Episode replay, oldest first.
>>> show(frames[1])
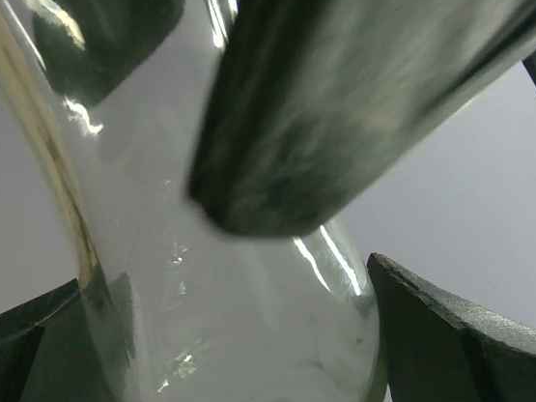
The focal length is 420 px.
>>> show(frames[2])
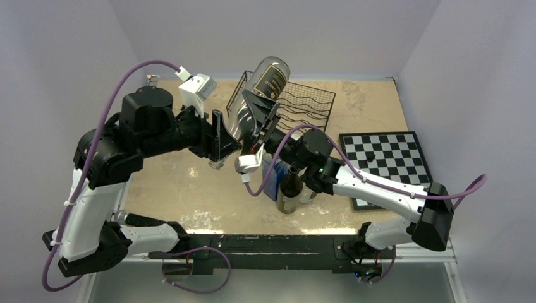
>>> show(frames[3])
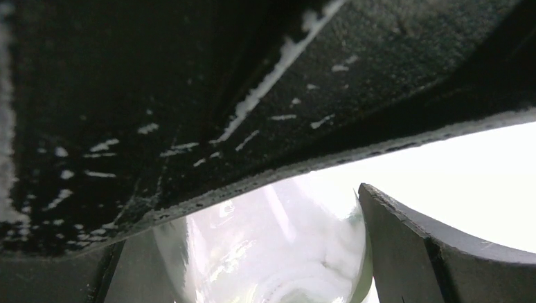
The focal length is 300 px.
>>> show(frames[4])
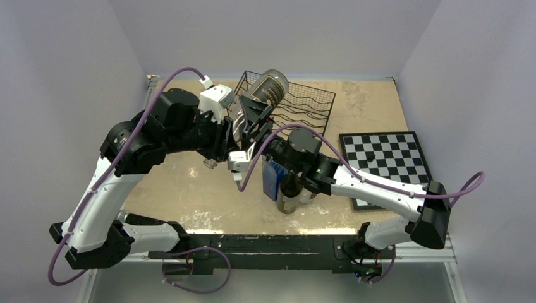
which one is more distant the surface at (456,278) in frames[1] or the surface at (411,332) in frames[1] Looks like the surface at (456,278) in frames[1].
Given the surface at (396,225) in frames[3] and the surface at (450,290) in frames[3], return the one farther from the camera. The surface at (396,225) in frames[3] is further.
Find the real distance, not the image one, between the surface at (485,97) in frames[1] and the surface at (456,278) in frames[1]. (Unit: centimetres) Somewhere around 34.7 cm.
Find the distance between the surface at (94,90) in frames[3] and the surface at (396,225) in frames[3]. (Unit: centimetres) Just about 10.5 cm.
